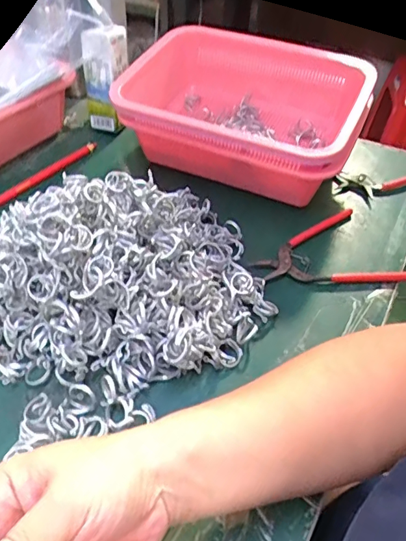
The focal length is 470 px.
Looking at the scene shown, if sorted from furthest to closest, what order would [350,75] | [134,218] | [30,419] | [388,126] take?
[388,126] → [350,75] → [134,218] → [30,419]

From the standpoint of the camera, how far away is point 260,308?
42.6 cm

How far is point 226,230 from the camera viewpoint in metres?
0.490

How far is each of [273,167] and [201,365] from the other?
0.209 meters

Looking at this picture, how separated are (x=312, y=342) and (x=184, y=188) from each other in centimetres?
21.8

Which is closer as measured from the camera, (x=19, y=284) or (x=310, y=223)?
(x=19, y=284)

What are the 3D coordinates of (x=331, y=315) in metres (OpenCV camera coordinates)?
(0.119, 0.041, 0.437)

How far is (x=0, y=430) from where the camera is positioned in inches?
14.05

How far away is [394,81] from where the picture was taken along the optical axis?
107.2 cm

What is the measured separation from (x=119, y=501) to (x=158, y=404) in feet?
0.541

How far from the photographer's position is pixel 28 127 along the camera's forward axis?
0.572 meters

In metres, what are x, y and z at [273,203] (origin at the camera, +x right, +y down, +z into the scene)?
(0.081, -0.076, 0.542)

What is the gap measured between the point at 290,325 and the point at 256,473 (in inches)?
7.22

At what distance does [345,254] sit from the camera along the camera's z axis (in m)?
0.510

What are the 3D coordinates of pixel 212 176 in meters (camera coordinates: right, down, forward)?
(0.011, -0.107, 0.544)

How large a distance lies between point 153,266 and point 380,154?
402 millimetres

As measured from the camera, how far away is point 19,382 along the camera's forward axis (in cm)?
38.3

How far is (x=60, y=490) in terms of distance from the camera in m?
0.207

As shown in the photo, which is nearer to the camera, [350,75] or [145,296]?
[145,296]

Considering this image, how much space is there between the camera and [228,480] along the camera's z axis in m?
0.255

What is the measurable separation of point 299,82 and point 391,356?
15.58 inches

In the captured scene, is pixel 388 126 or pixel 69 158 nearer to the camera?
pixel 69 158

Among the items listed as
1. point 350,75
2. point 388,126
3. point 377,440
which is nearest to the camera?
point 377,440
